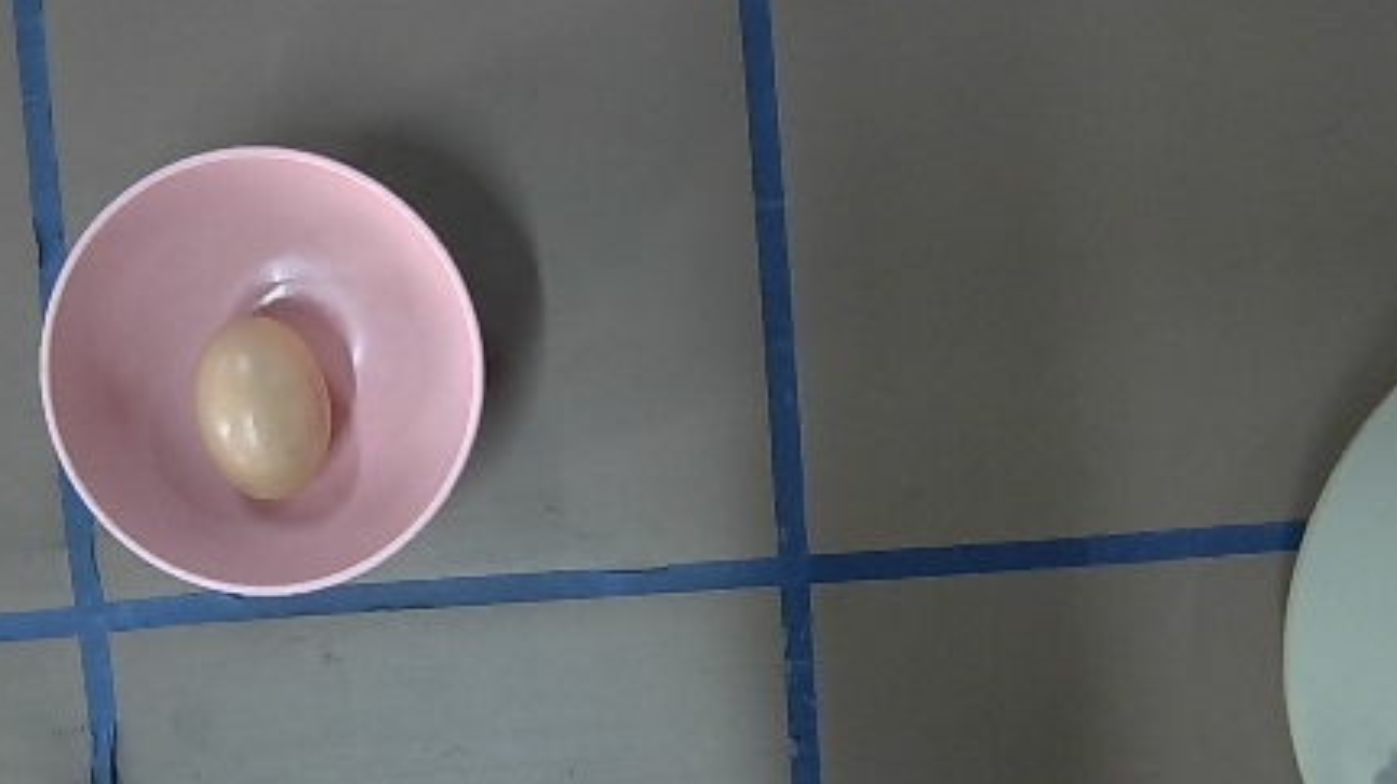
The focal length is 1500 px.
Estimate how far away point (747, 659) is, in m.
0.505
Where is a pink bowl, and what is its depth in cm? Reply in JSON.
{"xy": [283, 234], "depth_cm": 48.6}
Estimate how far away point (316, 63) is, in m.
0.499
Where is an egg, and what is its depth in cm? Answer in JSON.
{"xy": [260, 400], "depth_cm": 47.3}
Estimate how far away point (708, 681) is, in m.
0.507
